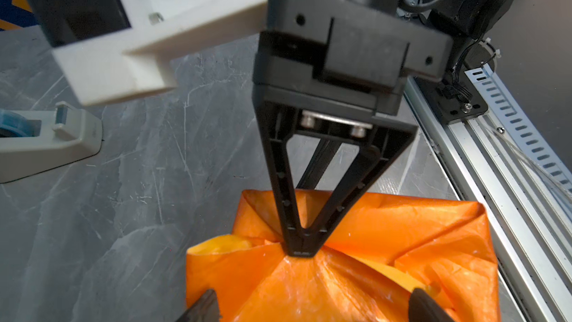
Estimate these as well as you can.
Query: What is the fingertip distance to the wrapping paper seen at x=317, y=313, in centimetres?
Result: 2.4 cm
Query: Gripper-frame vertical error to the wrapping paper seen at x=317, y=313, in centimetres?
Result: 2.2 cm down
